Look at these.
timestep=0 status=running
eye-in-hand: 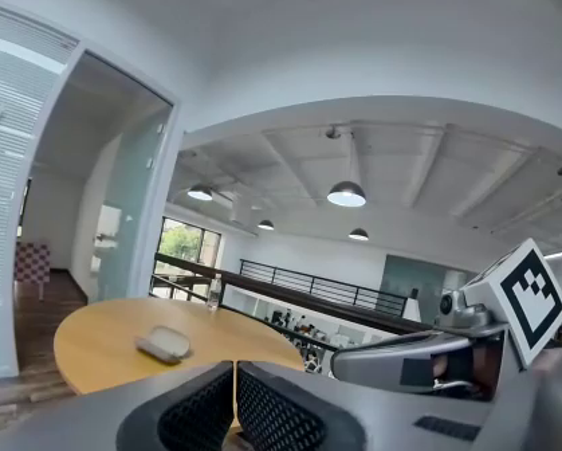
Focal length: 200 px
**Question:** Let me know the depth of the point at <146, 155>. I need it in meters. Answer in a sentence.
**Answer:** Measured from the camera, the point at <146, 155> is 1.53 metres away.

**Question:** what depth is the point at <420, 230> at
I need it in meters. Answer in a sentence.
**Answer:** In this image, the depth of the point at <420, 230> is roughly 5.57 metres.

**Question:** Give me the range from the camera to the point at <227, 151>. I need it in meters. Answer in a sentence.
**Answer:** The point at <227, 151> is at a depth of 4.31 metres.

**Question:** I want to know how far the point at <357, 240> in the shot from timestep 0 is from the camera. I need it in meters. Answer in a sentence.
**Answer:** Seen from the camera, the point at <357, 240> in the shot from timestep 0 lies at a depth of 6.28 metres.

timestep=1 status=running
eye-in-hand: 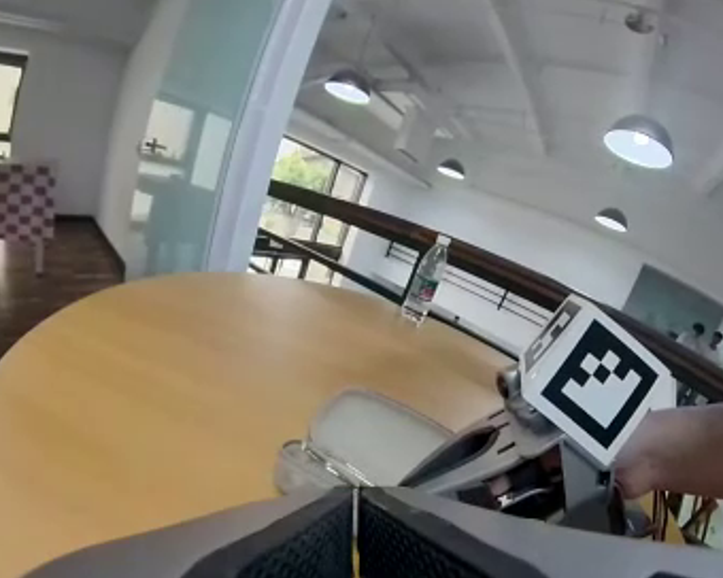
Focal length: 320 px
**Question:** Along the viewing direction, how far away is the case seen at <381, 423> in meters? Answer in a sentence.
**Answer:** The case seen at <381, 423> sits 0.30 metres from the camera.

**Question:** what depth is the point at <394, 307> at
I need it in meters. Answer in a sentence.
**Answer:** Seen from the camera, the point at <394, 307> lies at a depth of 0.89 metres.

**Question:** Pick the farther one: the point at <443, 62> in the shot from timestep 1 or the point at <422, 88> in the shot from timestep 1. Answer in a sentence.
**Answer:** Depth comparison of the point at <443, 62> in the shot from timestep 1 and the point at <422, 88> in the shot from timestep 1: the farther is the point at <422, 88> in the shot from timestep 1.

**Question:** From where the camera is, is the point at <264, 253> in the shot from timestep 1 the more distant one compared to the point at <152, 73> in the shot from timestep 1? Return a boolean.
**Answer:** true

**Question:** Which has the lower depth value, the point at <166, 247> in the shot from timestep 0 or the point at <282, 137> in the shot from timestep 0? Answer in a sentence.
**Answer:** Checking the point at <166, 247> in the shot from timestep 0 against the point at <282, 137> in the shot from timestep 0, the one with less depth is the point at <282, 137> in the shot from timestep 0.

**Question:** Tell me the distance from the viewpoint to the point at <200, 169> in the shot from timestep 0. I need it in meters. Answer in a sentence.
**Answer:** Measured from the camera, the point at <200, 169> in the shot from timestep 0 is 4.86 metres away.

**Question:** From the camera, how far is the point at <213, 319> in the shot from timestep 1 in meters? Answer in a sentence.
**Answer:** In camera coordinates, the point at <213, 319> in the shot from timestep 1 has a depth of 0.46 metres.

